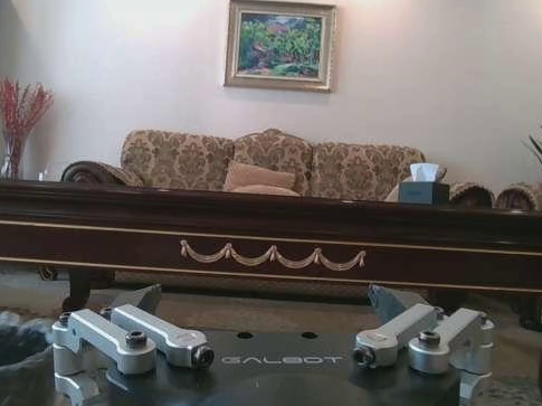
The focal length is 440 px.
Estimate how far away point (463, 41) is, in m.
3.273
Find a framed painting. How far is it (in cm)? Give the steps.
Pixel: (281, 46)
Opposite edges: (227, 42), (333, 49)
Size in the image = sqrt((333 - 227)**2 + (49 - 42)**2) = 106 px
Physical size ~ 79.6 cm
Distance = focal length * physical size / size in the image = 440 * 79.6 / 106 = 330.4 cm
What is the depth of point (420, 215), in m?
1.064
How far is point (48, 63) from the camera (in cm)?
330.7
